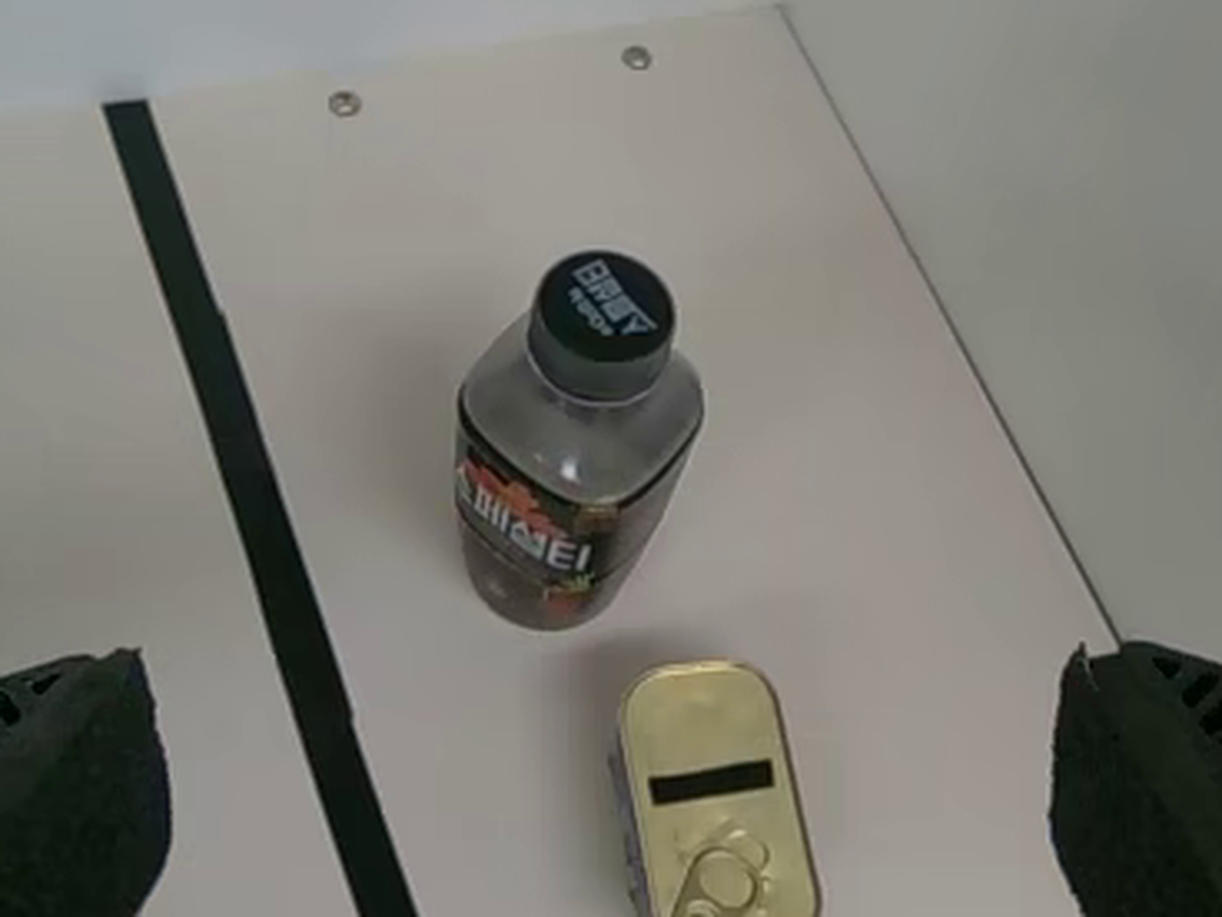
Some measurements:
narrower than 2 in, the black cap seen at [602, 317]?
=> yes
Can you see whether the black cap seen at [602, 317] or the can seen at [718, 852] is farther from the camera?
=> the can
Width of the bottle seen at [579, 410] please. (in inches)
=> 2.8 in
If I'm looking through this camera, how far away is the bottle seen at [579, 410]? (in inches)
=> 14.6 in
